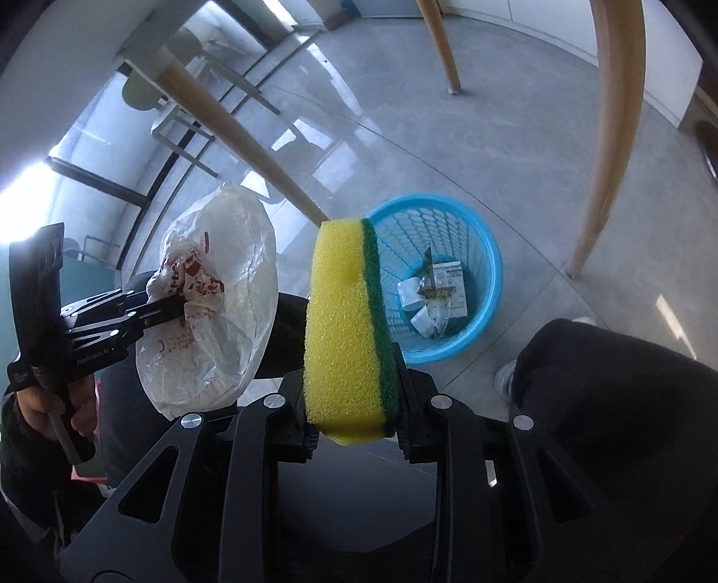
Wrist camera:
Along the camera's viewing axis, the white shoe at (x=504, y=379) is 458 millimeters out.
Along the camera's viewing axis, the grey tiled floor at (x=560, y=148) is 537 millimeters out.
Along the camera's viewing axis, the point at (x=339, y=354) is 80 millimeters out.
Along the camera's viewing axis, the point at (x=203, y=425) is 63 millimeters out.
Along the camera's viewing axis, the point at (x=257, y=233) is 186 millimeters out.
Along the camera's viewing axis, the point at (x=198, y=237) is 186 millimeters out.
